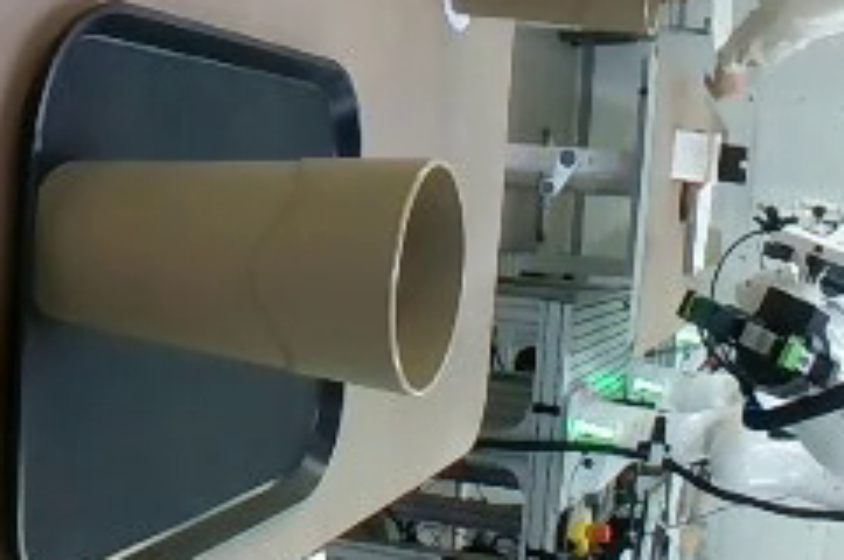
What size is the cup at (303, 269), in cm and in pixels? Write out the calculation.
Real span: about 16.9 cm
Edge pixels: (31, 250), (461, 281)
Span in the image = sqrt((461 - 31)^2 + (281 - 250)^2) = 431 px
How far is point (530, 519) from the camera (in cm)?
241.2
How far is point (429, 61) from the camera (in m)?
0.94
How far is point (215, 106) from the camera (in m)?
0.62
